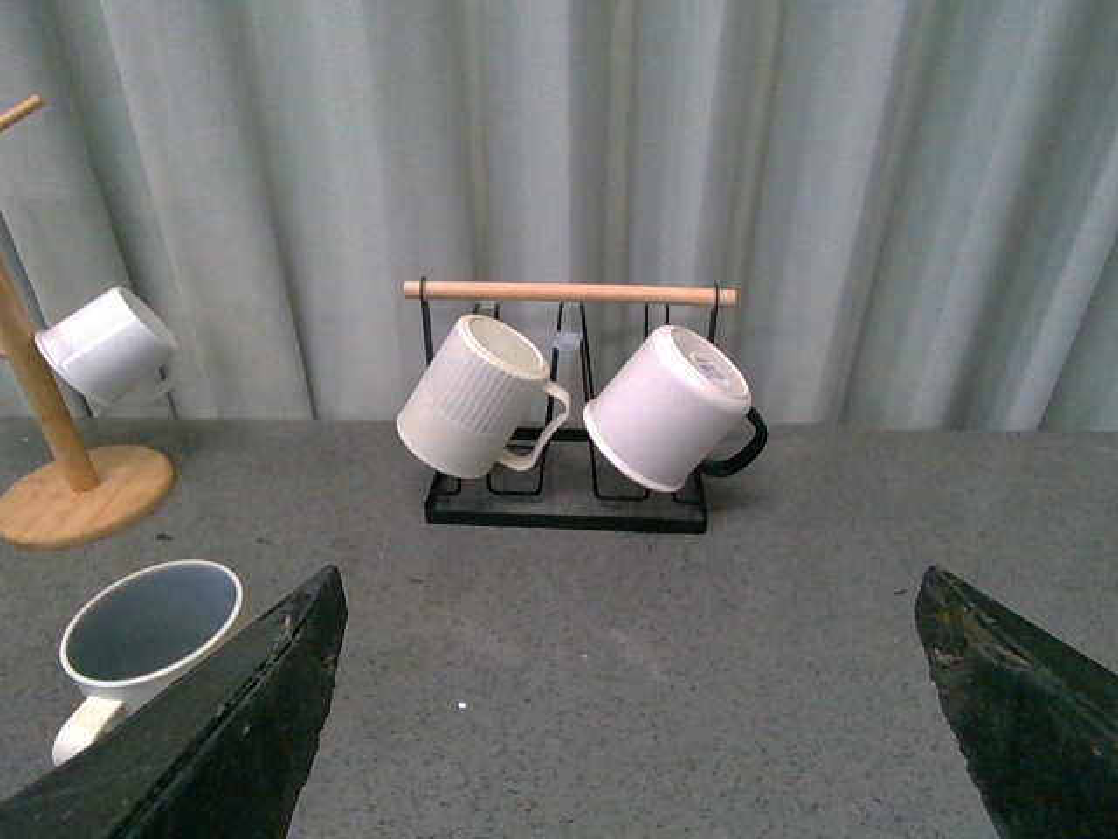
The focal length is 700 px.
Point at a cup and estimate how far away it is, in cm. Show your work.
Location: (479, 385)
Opposite edges: (446, 472), (529, 341)
Apparent size = √((529 − 446)² + (472 − 341)²) = 155 px
Real size ≈ 11.5 cm
Distance from the camera = focal length × real size ÷ apparent size = 700 × 11.5 ÷ 155 = 51.9 cm
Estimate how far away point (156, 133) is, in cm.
54.3
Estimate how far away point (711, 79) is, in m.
0.547
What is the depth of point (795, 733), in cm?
39.5
